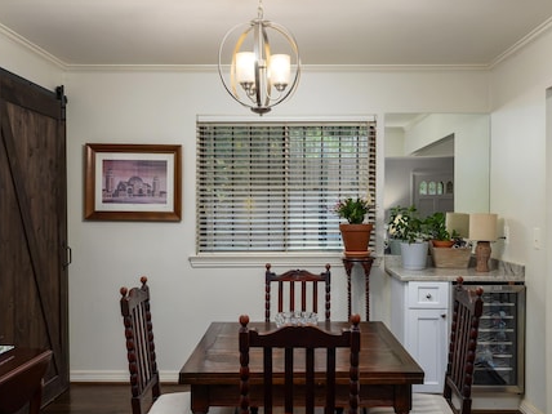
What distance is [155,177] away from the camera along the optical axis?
429 centimetres

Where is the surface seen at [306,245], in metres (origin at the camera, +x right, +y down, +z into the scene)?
(0.25, 0.31, 4.33)

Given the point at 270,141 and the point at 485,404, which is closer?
the point at 485,404

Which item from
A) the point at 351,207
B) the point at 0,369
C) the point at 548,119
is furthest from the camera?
the point at 351,207

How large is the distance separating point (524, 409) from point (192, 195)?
2.85 meters

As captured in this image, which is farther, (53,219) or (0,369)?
(53,219)

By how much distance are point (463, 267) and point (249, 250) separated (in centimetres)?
166

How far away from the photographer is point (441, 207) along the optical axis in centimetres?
425

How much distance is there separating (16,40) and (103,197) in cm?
129

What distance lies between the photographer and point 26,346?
3.63 metres

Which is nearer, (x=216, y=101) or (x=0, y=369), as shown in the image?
(x=0, y=369)

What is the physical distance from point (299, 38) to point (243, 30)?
1.29 feet

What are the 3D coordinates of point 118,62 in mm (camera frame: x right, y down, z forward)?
(-1208, -1108, 4180)

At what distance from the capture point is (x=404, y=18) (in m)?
3.13

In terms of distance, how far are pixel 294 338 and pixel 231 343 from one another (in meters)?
0.91

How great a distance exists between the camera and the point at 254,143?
14.2 ft

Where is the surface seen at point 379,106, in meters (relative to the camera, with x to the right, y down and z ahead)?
(0.83, -0.80, 4.27)

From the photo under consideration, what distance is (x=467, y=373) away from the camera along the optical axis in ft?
7.46

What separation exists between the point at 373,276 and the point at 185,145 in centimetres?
183

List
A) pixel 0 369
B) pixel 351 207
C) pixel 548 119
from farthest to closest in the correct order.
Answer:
pixel 351 207 → pixel 548 119 → pixel 0 369

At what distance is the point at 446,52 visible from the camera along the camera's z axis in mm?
3821

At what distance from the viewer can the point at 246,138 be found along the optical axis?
4.34 metres

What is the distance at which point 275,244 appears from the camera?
4.34 m
